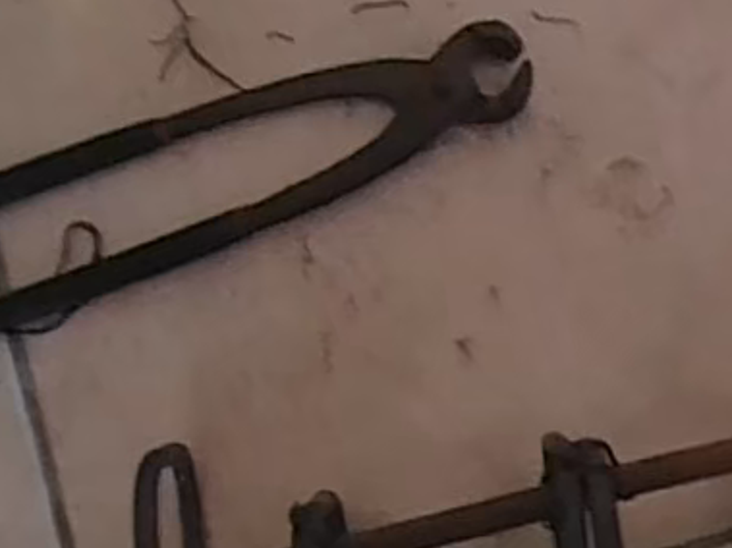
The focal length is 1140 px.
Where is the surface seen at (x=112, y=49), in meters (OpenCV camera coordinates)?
(-0.084, -0.075, 0.378)

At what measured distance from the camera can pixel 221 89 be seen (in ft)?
1.234

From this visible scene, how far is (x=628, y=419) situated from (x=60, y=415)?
184mm

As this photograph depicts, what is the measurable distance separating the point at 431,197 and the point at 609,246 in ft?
0.196

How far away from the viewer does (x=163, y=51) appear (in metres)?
0.379

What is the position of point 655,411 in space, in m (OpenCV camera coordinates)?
(0.093, 0.044, 0.371)

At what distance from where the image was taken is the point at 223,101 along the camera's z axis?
37.6cm

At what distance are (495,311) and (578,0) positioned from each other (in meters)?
0.106

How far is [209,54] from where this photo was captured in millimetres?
377

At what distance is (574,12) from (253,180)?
11.9cm

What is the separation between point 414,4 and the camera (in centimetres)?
37.7

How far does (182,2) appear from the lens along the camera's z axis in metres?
0.378

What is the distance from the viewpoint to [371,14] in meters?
0.377

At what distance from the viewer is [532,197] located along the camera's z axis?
1.237 ft

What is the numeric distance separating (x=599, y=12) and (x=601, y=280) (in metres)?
0.088

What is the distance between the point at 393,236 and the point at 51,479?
138 millimetres

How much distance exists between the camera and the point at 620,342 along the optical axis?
1.225 feet

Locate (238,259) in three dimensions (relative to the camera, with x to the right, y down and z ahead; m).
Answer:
(-0.042, -0.005, 0.377)
